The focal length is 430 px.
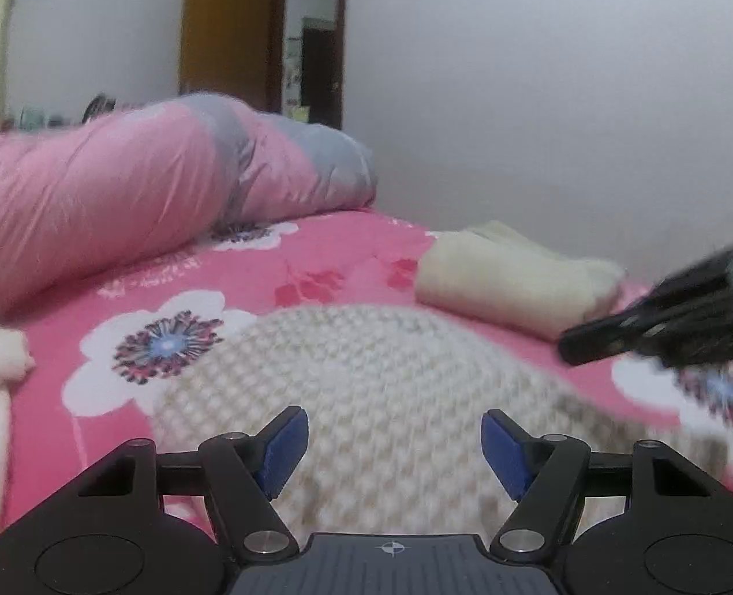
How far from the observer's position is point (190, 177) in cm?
65.6

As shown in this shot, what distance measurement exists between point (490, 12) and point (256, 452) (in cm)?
170.8

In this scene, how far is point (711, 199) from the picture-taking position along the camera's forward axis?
97.2cm

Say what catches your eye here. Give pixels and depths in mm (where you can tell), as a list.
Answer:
- pink bed (336, 265): 666 mm
- cream knit (370, 375)

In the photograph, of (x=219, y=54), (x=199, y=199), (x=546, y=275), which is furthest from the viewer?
(x=219, y=54)

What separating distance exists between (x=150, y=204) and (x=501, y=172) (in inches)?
49.28

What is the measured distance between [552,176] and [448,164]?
0.445 m

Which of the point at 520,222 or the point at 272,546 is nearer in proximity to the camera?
the point at 272,546

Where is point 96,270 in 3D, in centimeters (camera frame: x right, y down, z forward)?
(-41.2, -4.6, 57.1)

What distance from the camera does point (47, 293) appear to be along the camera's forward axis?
20.43 inches

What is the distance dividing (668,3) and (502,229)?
1092 millimetres

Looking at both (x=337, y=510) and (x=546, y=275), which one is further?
(x=546, y=275)

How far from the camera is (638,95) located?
3.436ft

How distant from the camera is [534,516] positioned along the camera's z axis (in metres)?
0.065

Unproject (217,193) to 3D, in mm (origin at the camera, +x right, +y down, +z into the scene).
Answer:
(-265, -186, 730)

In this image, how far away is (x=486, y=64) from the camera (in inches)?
55.29

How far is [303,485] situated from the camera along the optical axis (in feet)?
0.568

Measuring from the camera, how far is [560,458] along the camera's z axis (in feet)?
0.283
